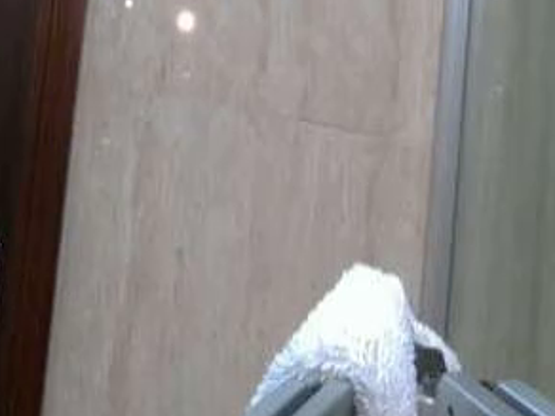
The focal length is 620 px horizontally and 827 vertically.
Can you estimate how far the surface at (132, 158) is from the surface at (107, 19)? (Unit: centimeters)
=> 15 cm
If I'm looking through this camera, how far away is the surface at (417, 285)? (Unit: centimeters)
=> 93 cm
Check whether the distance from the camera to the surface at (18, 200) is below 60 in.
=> Yes
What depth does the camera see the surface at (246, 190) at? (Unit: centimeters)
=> 90 cm
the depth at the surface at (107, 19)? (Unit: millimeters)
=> 879 mm
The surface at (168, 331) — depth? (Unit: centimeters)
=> 88 cm
